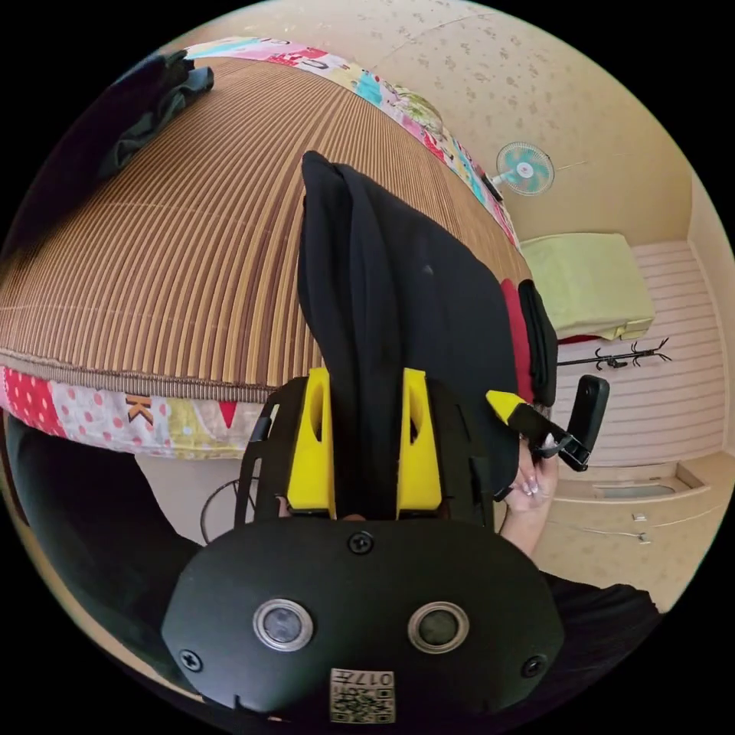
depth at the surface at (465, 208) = 0.47 m
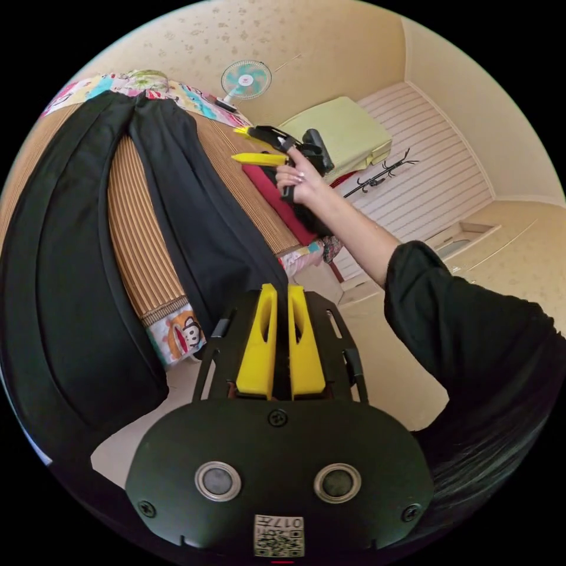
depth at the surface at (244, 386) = 0.06 m
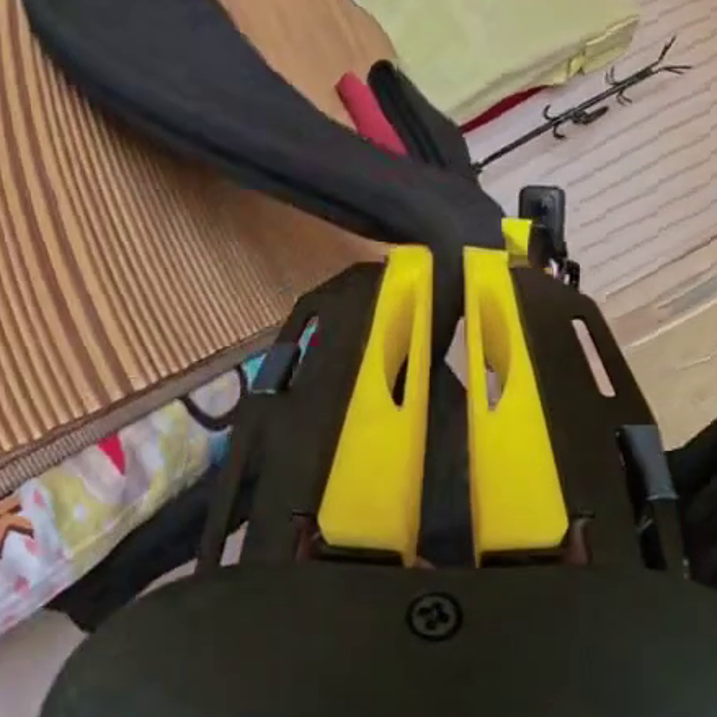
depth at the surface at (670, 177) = 1.92 m
